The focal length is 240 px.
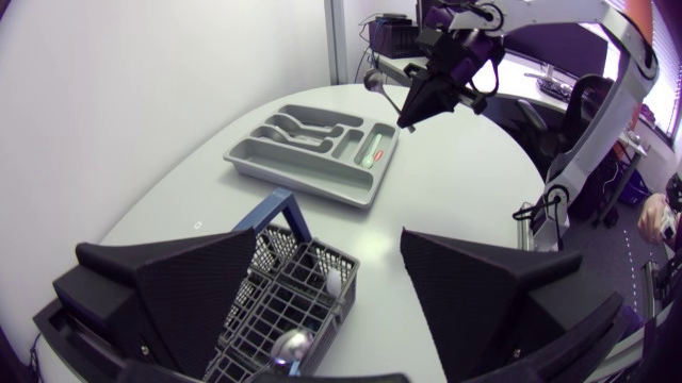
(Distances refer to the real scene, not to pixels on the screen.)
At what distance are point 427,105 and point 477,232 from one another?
0.854ft

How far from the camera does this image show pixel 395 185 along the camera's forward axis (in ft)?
1.627

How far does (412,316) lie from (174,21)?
0.872 m

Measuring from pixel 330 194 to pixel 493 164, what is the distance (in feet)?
1.392

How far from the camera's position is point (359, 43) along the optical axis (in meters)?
1.476

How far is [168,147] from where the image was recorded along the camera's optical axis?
1.989ft

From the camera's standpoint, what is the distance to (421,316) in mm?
290

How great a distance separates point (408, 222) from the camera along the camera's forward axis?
0.421 meters

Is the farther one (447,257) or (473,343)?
(447,257)

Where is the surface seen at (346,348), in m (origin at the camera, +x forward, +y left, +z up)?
(0.268, -0.022, -0.240)

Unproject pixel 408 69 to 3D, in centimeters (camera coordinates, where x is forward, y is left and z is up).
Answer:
(36.0, -12.9, 17.3)

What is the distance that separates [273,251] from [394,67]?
1.134 metres

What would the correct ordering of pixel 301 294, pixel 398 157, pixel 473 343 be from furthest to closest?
pixel 398 157, pixel 301 294, pixel 473 343

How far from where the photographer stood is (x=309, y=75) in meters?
1.140

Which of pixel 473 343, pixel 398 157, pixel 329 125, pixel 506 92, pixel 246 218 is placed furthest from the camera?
pixel 506 92

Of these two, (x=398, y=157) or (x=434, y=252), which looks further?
(x=398, y=157)

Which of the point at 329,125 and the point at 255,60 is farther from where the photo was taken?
the point at 255,60

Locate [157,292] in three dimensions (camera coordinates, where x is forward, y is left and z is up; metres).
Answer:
(0.041, 0.041, -0.028)

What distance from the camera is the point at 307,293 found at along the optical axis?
23.0cm

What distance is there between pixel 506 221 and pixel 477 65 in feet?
1.017

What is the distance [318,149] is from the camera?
23.05 inches

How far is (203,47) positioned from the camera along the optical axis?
0.601 m

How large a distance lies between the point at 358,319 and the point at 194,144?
2.267ft
